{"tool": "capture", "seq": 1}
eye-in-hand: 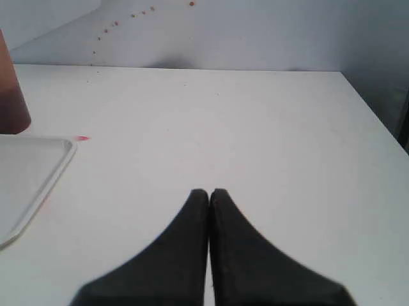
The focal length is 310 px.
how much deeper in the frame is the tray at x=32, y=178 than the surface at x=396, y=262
~0.091 m
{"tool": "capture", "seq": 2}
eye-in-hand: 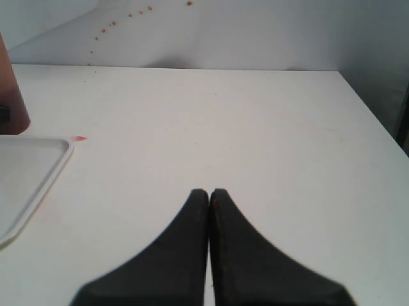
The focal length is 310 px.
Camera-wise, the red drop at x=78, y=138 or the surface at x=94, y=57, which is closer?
The red drop at x=78, y=138
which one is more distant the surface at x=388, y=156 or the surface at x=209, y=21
The surface at x=209, y=21
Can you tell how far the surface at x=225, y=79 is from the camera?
~0.677 m
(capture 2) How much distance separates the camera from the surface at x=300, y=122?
~0.526 m
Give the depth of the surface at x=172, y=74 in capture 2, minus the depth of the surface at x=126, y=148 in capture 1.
0.241 m
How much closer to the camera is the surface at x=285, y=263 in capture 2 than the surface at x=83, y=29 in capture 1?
0.610 m
